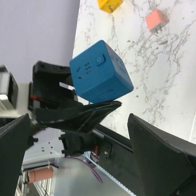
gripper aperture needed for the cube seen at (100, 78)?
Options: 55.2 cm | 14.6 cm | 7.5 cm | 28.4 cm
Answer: 7.5 cm
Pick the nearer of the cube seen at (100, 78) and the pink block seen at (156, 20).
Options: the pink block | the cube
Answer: the cube
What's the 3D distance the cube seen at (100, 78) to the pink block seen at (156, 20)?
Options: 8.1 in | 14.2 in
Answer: 14.2 in
